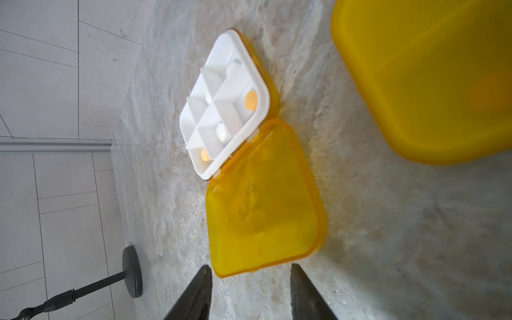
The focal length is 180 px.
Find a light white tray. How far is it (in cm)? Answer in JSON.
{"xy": [217, 86], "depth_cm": 13.6}
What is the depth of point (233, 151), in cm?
13.3
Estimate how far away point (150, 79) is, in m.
0.282
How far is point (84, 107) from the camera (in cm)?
41.9
